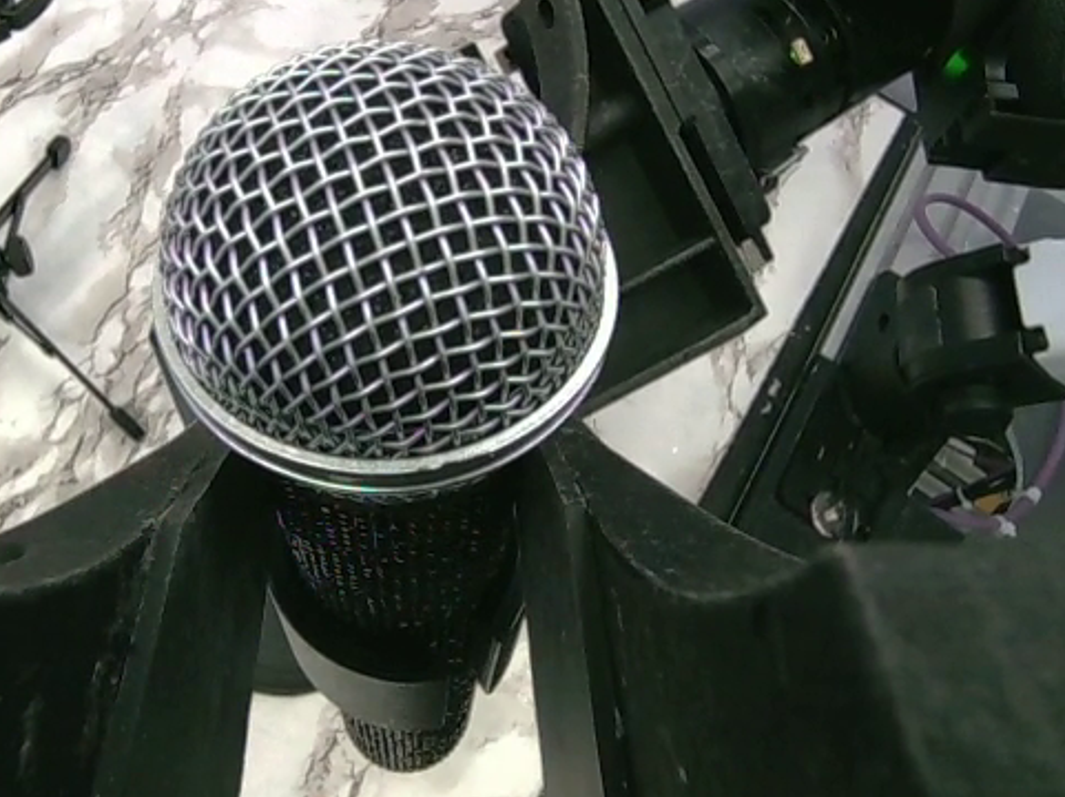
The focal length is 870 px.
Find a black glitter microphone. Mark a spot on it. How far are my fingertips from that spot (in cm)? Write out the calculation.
Where the fingertips would meet: at (400, 396), depth ≈ 14.9 cm
Black glitter microphone: at (390, 286), depth ≈ 9.1 cm
Forward = object depth - fingertip depth = 9.1 - 14.9 = -5.8 cm
Right of the fingertips ≈ 0.1 cm
Down from the fingertips ≈ -1.9 cm
Total distance = sqrt(forward^2 + right^2 + down^2) = sqrt((-5.8)^2 + 0.1^2 + (-1.9)^2) = 6.1 cm
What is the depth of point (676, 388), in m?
0.547
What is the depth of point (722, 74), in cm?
23.8
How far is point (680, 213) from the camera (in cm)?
21.8
